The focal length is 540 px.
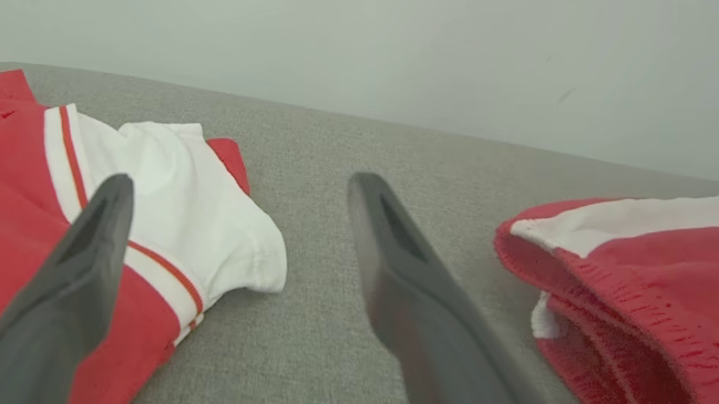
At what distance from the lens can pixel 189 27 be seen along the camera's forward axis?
1.711 feet

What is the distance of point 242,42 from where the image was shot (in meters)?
0.536

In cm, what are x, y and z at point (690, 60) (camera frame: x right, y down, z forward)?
(32.3, -14.2, 59.7)

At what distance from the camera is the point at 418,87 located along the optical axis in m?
0.583

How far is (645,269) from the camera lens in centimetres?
23.7

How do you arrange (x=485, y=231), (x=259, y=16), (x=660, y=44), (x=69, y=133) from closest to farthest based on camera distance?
(x=69, y=133) → (x=485, y=231) → (x=259, y=16) → (x=660, y=44)

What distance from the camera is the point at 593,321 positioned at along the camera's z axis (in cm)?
22.9

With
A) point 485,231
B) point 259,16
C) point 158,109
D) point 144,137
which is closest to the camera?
point 144,137

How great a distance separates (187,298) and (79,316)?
0.109 metres

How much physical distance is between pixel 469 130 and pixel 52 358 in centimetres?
57.9

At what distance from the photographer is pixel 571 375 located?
0.783 ft

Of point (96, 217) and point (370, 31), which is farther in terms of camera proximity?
point (370, 31)

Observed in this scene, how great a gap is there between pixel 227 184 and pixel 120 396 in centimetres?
12.4

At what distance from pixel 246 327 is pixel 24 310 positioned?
5.98 inches

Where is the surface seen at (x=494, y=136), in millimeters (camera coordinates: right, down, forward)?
(142, -72, 621)

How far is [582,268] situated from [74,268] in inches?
7.70

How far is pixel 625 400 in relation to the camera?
22.6 centimetres

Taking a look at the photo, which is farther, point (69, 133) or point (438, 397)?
point (69, 133)

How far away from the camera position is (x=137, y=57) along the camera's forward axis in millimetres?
530

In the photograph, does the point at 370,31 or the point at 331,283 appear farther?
the point at 370,31

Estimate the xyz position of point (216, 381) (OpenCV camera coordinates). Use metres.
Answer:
(-0.052, 0.066, 0.193)

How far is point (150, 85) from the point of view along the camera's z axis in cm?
38.9

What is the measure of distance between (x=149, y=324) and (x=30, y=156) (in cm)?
10.2
